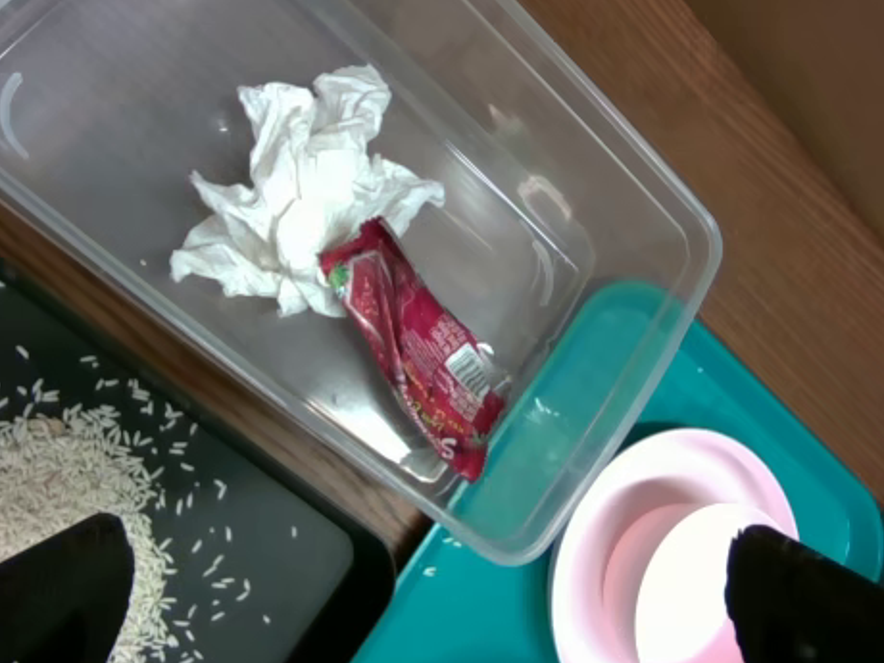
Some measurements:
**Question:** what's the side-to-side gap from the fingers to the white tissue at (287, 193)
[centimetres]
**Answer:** Left by 6 cm.

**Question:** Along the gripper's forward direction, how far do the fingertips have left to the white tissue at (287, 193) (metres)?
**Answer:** 0.20 m.

